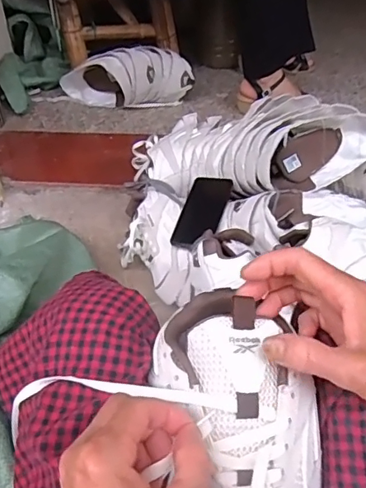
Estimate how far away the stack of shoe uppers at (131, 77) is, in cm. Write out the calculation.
Edge pixels: (60, 78), (194, 78)
True size ≈ 34.9 cm
Apparent size = 194 - 60 = 134 px
Focal length ≈ 500 px
Depth = focal length · true size / apparent size = 500 · 34.9 / 134 = 130.2 cm
